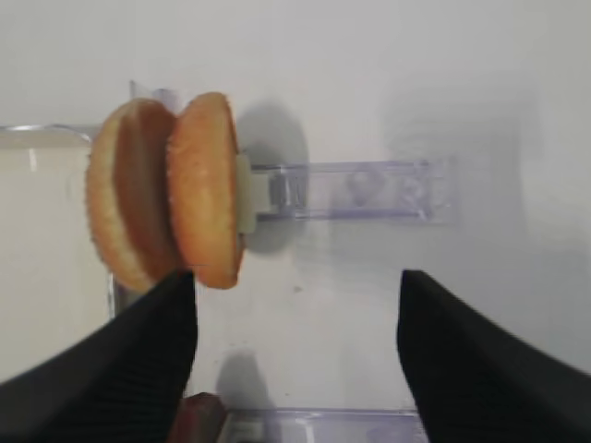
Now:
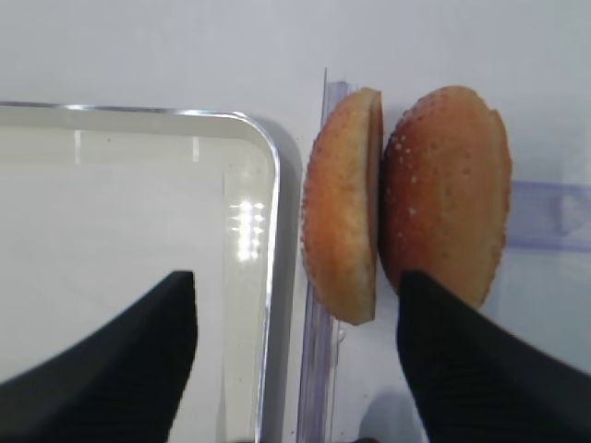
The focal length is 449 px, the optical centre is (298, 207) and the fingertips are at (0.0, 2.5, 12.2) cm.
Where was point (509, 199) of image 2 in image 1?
[236, 183]
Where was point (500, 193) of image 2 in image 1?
[226, 179]
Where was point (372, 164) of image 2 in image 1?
[136, 163]
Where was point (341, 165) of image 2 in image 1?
[96, 167]
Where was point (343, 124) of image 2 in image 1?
[102, 132]
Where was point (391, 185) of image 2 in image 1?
[165, 178]
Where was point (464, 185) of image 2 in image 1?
[195, 176]
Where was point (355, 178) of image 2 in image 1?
[104, 177]
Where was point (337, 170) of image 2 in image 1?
[93, 171]
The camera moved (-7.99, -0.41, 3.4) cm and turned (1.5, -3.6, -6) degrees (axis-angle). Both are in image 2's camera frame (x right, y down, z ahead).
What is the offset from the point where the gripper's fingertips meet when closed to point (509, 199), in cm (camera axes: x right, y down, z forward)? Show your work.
In image 1: (236, 183)
Lens distortion: small
Without the rotation = (236, 183) rotated by (-1.5, 3.6, 6) degrees = (267, 190)
Disparity in x = 267 - 509 = -242 px
Pixels from centre = 267 - 298 = -31 px
Depth = (focal length × move right - pixels from centre × move ahead) / disparity = (449 × (-7.99) - (-31) × 3.4) / (-242) = (-3587.51 - (-105.4)) / (-242) = -3482.11 / (-242) = 14.4 cm
Right of the camera = (x - centre x) × depth / focal length = (509 - 298) × 14.4 / 449 = 6.8 cm
Down from the camera = (y - centre y) × depth / focal length = (199 - 207) × 14.4 / 449 = -0.3 cm
Offset = (right, down, depth) - fingertips = (6.8, -0.3, 14.4) - (0.0, 2.5, 12.2) = (6.8, -2.8, 2.2) cm
Between the fingers? no
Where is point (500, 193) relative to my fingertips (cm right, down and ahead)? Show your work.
In image 1: (226, 179)
Lens distortion: small
Without the rotation = (226, 179) rotated by (-1.5, 3.6, 6) degrees = (257, 185)
Disparity in x = 257 - 500 = -243 px
Pixels from centre = 257 - 298 = -41 px
Depth = (focal length × move right - pixels from centre × move ahead) / disparity = (449 × (-7.99) - (-41) × 3.4) / (-243) = (-3587.51 - (-139.4)) / (-243) = -3448.11 / (-243) = 14.2 cm
Right of the camera = (x - centre x) × depth / focal length = (500 - 298) × 14.2 / 449 = 6.4 cm
Down from the camera = (y - centre y) × depth / focal length = (193 - 207) × 14.2 / 449 = -0.4 cm
Offset = (right, down, depth) - fingertips = (6.4, -0.4, 14.2) - (0.0, 2.5, 12.2) = (6.4, -2.9, 2.0) cm
Between the fingers? no
